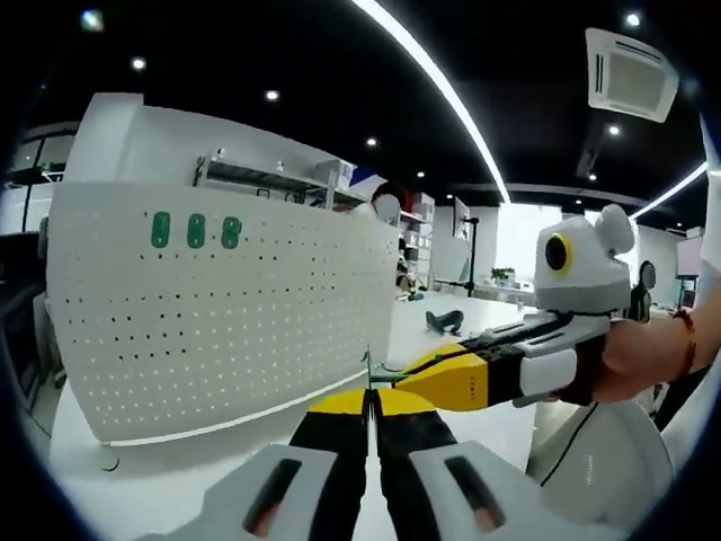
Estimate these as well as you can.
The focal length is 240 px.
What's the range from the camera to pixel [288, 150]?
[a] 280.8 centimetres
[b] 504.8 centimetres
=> a
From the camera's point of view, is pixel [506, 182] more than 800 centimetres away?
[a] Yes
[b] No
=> b
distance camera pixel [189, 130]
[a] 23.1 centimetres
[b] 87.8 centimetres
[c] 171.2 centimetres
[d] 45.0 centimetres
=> c
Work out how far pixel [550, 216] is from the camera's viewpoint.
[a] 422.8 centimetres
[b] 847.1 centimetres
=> a
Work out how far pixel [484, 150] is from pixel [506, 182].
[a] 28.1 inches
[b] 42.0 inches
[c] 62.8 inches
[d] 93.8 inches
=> d
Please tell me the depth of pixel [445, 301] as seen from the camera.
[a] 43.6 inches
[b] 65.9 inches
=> b
